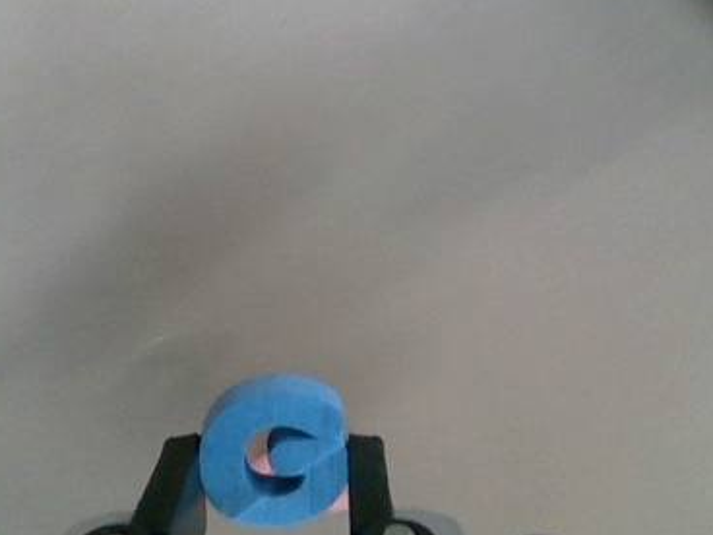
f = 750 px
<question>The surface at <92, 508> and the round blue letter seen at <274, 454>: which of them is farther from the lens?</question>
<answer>surface at <92, 508></answer>
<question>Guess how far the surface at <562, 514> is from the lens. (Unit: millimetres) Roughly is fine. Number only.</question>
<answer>305</answer>
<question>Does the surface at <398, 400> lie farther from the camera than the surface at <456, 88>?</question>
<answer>Yes.</answer>
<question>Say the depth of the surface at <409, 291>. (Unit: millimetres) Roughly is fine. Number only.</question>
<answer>261</answer>
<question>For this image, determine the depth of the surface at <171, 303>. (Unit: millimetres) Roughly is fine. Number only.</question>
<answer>251</answer>
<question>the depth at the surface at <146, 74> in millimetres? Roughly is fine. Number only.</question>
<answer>222</answer>
